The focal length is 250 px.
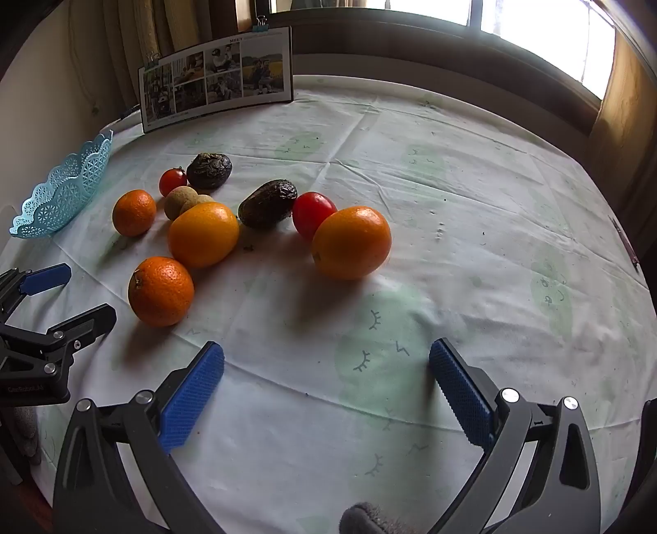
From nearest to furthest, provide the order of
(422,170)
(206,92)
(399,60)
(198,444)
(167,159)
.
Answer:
(198,444)
(422,170)
(167,159)
(206,92)
(399,60)

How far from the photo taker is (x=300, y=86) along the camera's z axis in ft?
1.23

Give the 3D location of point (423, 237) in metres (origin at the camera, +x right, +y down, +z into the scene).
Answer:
(0.063, -0.022, 0.154)

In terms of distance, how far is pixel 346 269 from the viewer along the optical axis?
120 millimetres

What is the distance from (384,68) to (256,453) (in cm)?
79.2

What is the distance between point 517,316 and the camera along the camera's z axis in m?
0.12

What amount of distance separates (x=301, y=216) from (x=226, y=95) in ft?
1.14

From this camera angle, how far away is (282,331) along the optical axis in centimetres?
12.0

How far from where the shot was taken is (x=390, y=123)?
270 millimetres

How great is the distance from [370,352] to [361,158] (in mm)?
172

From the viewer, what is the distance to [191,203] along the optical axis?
0.15 meters

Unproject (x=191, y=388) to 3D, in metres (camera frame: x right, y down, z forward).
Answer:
(-0.051, 0.044, 0.078)

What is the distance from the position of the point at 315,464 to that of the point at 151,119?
0.54 meters

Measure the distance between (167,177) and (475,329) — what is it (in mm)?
253

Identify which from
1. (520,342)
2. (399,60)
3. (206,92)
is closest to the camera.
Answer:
(520,342)

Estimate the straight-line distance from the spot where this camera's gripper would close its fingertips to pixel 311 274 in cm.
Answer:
3.7

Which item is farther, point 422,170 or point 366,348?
point 422,170

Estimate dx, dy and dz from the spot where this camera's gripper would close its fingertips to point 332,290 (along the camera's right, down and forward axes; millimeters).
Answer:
(2, -27, 3)

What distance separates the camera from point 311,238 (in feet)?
0.48

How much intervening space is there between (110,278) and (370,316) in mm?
188

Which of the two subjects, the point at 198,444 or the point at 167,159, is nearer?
the point at 198,444

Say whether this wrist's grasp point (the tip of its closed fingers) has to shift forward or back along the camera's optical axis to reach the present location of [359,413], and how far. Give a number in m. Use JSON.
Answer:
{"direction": "back", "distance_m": 0.034}

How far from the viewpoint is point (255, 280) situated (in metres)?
0.14

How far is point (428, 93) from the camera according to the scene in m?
0.33

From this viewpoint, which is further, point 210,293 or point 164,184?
point 164,184

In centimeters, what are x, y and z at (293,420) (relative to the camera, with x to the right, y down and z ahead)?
(-1.4, 6.4, 9.4)

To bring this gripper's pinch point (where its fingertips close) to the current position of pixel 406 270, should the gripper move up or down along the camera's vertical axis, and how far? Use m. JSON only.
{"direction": "up", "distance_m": 0.037}
